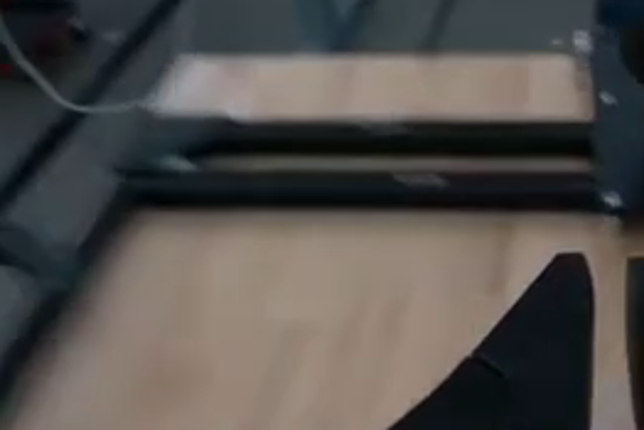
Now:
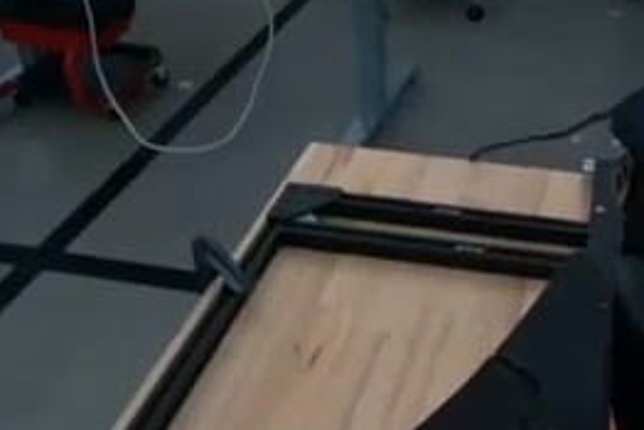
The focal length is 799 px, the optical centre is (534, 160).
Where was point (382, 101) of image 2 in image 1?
[332, 25]
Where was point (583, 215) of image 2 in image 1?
[585, 110]
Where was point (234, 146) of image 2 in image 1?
hidden
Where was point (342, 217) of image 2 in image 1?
[236, 155]
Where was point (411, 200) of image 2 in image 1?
[337, 120]
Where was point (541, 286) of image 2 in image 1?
[539, 221]
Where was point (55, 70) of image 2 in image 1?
out of view
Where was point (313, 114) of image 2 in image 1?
[257, 50]
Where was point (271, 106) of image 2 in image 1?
[209, 47]
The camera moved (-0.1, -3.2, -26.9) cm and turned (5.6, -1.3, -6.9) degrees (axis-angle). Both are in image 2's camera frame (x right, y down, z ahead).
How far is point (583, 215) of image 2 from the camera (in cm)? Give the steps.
Match in image 1: (585, 110)
Lens distortion: small
Without the rotation = (585, 110) rotated by (-5.6, 1.3, 6.9) degrees = (604, 196)
Shift in x = 604 - 583 = 21 px
Pixels from centre = 604 - 534 = 70 px
Depth = (focal length * move right - pixels from centre * move ahead) / shift = (799 * (-0.1) - 70 * (-26.9)) / 21 = (-79.9 - (-1883)) / 21 = 1803.1 / 21 = 85.9 cm
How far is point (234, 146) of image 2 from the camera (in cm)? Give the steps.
Match in image 1: hidden, so can't triangulate
Depth by eye ~ 253.9 cm
